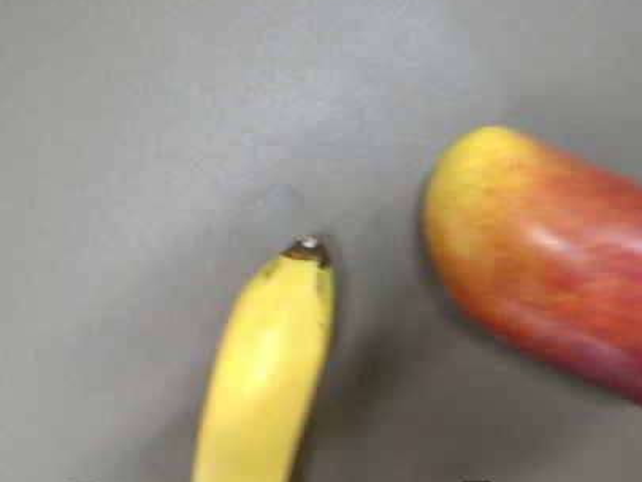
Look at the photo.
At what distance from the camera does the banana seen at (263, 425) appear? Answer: 19.5 cm
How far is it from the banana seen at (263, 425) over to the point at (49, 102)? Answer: 13.7 cm
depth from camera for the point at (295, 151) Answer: 22.3 cm
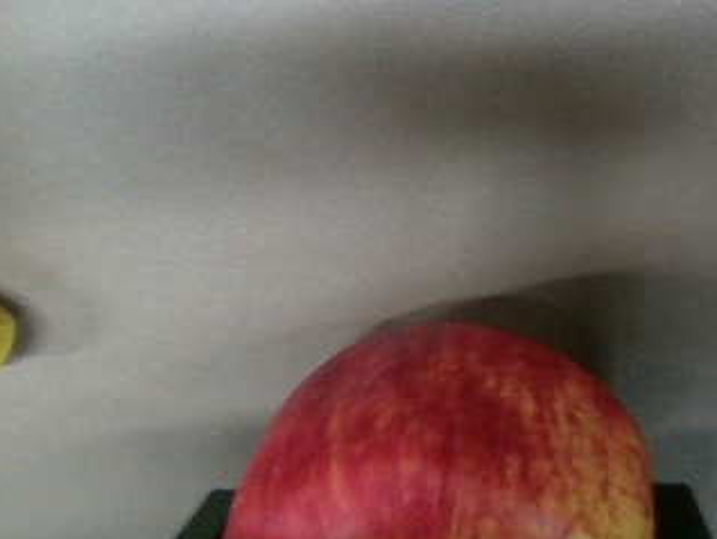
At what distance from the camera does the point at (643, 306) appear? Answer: 16.5 cm
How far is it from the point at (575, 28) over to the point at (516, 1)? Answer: 1.1 cm
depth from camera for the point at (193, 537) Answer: 14.7 cm
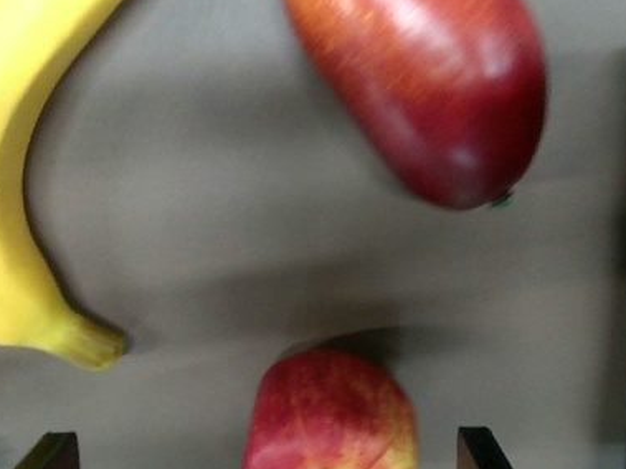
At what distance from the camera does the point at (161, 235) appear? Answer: 25.5 cm
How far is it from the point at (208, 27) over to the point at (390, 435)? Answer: 15.7 cm
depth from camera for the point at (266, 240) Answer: 25.6 cm
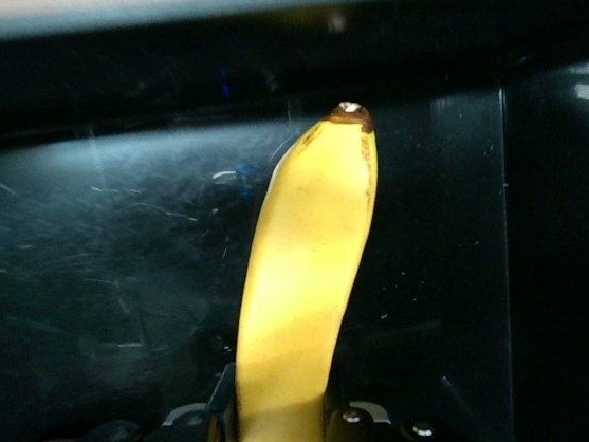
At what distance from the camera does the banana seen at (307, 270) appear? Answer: 12.6 cm
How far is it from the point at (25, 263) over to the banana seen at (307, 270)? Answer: 13.6 cm
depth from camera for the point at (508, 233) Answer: 20.4 cm
